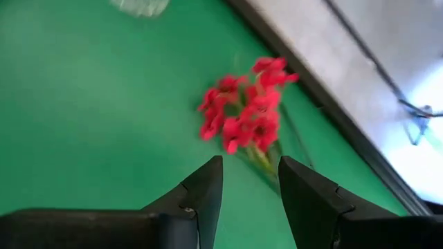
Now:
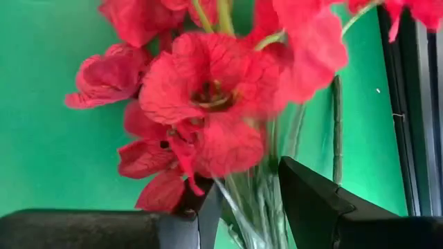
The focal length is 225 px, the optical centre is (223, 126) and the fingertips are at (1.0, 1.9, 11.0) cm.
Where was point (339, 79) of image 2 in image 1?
[286, 108]
